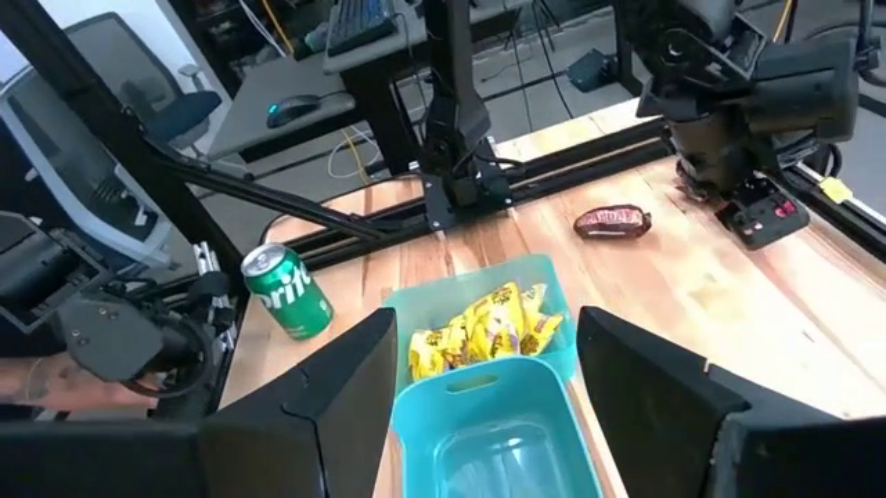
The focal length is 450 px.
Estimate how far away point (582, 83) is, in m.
2.60
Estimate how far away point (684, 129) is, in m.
0.39
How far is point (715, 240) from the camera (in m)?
0.51
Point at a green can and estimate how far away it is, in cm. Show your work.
Position in the image: (287, 292)
Opposite edges: (256, 247), (316, 335)
Size in pixels = √((316 − 256)² + (335 − 247)²) = 107 px
Real size ≈ 13.1 cm
Depth = focal length × real size ÷ size in pixels = 450 × 13.1 ÷ 107 = 55.1 cm
